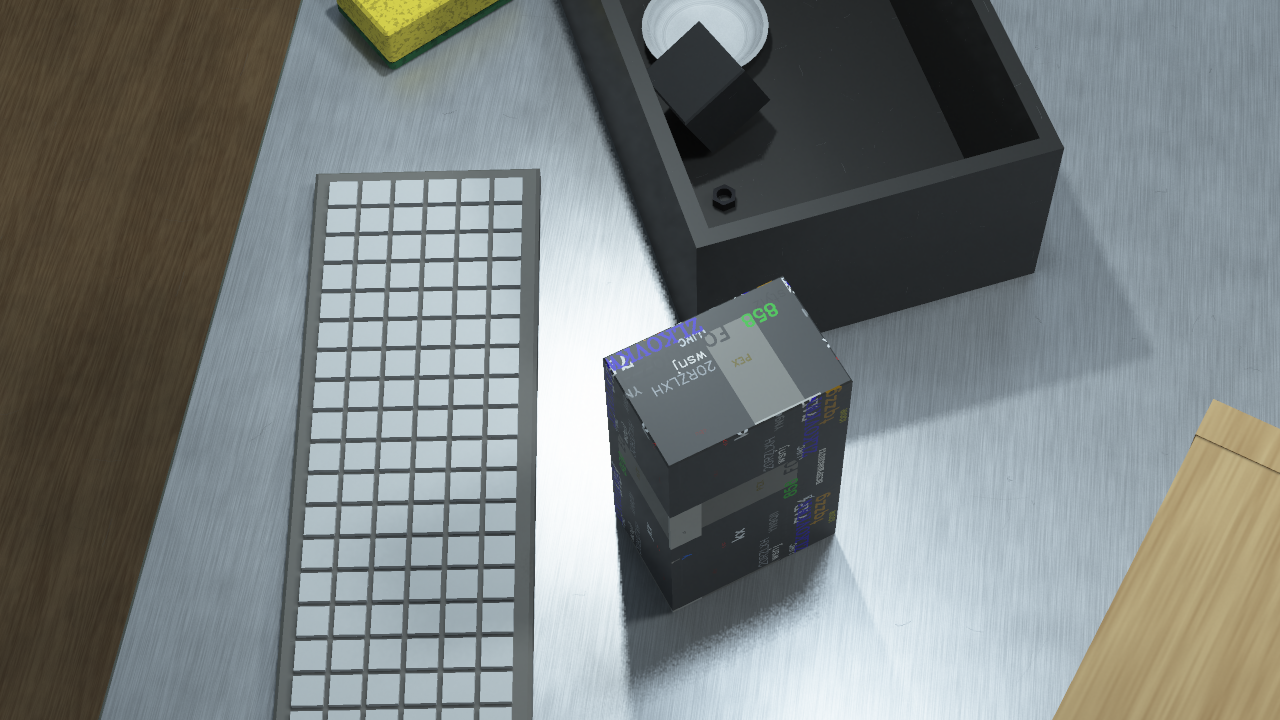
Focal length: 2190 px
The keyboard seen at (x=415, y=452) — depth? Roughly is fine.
Roughly 4 feet.
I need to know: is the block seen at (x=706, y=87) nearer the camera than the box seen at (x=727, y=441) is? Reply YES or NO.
NO.
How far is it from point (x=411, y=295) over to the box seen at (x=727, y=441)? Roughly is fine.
Roughly 1 foot.
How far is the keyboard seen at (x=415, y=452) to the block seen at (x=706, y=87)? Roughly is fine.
Roughly 1 foot.
